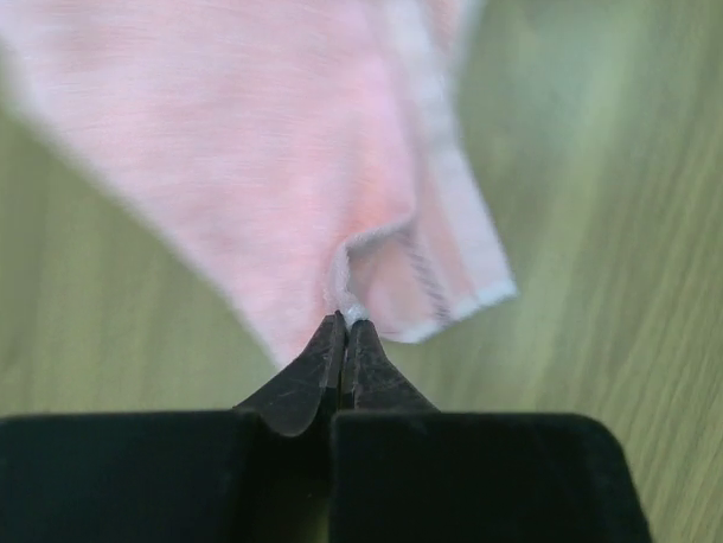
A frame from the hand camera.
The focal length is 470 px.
(1) Please identify which of pixel 620,333 and pixel 12,506 is nearest the camera. Tell me briefly.
Solution: Pretty sure it's pixel 12,506.
(2) So how far away from us is pixel 65,219 in this picture? Round it. Tell me briefly.
Solution: 22 centimetres, roughly.
(3) how far is it the towel located at 283,141 to pixel 318,165
Round it. Tell me briefly.
Solution: roughly 2 centimetres
(4) What's the camera's distance to the towel located at 283,141? Round it. Tell me briefly.
Solution: It's 20 centimetres away.
(5) Depth estimate for pixel 318,165, please. Round it. Tell me briefly.
Solution: 20 centimetres from the camera.
